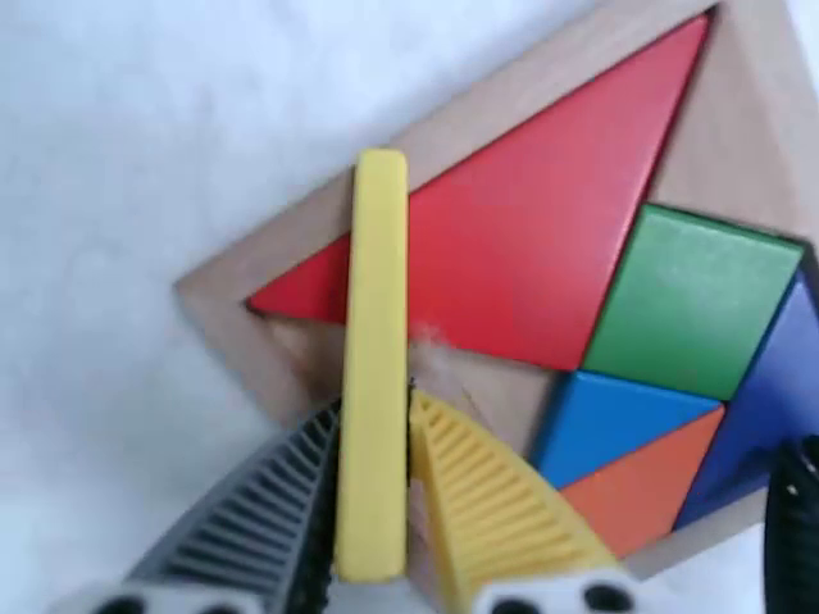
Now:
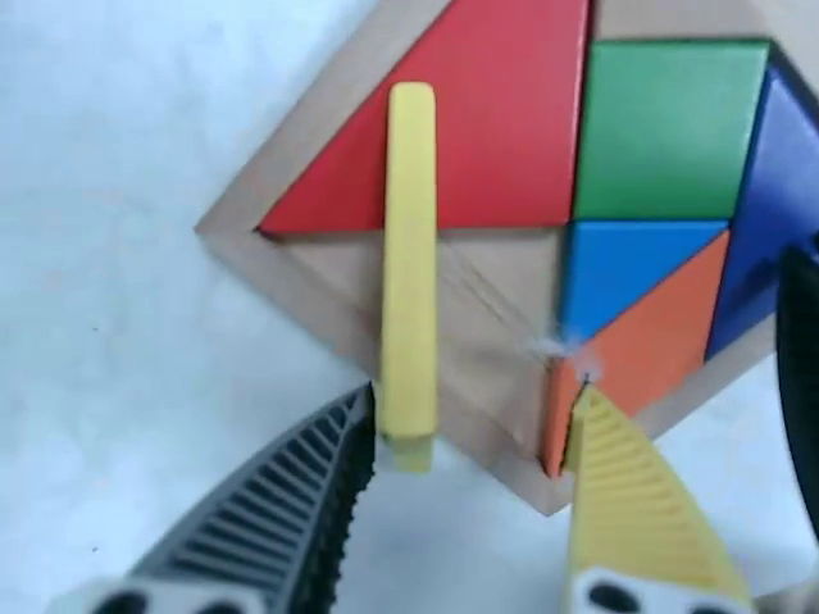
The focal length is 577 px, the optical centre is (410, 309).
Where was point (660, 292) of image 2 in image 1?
[646, 456]
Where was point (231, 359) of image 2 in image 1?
[174, 427]
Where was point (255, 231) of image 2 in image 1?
[242, 304]
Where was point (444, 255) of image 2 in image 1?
[436, 369]
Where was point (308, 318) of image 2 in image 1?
[274, 403]
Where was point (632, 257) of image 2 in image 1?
[627, 417]
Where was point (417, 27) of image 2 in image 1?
[471, 145]
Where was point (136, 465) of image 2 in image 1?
[32, 520]
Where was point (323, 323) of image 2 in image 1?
[289, 411]
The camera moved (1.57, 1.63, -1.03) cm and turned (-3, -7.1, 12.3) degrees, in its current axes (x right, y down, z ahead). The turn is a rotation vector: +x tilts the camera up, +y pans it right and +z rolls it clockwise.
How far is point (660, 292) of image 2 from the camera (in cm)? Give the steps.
In image 1: (646, 456)
Lens distortion: small
Without the rotation = (646, 456) rotated by (3, 7.1, -12.3) degrees = (756, 369)
Parallax in x = 756 − 660 = 96 px
Pixels from centre = 756 − 410 = 346 px
Depth = (focal length × move right − pixels from centre × move ahead) / parallax = (577 × 1.57 − 346 × (-1.03)) / 96 = (905.89 − (-356.38)) / 96 = 1262.27 / 96 = 13.1 cm
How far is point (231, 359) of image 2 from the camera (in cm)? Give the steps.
In image 1: (174, 427)
Lens distortion: small
Without the rotation = (174, 427) rotated by (3, 7.1, -12.3) degrees = (281, 430)
Parallax in y = 430 − 359 = 71 px
Pixels from centre = 430 − 309 = 121 px
Depth = (focal length × move down − pixels from centre × move ahead) / parallax = (577 × 1.63 − 121 × (-1.03)) / 71 = (940.51 − (-124.63)) / 71 = 1065.14 / 71 = 15.0 cm
